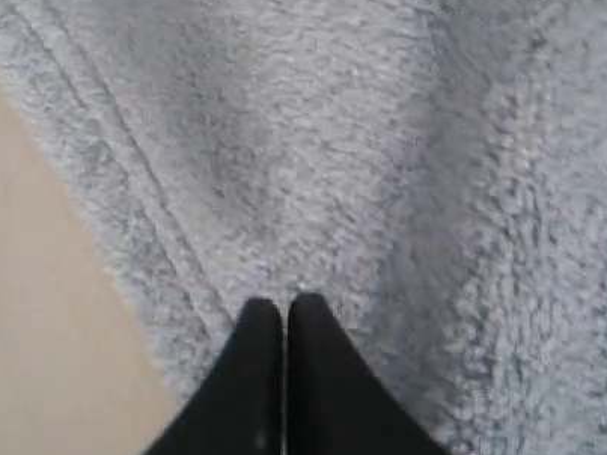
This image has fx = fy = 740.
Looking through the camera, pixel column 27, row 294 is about 18.8 cm away.
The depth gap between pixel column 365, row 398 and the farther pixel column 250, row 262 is 6.4 cm.
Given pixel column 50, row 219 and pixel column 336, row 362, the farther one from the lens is pixel column 50, row 219.
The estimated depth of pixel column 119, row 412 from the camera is 17.9 cm.
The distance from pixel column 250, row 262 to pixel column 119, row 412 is 5.3 cm.
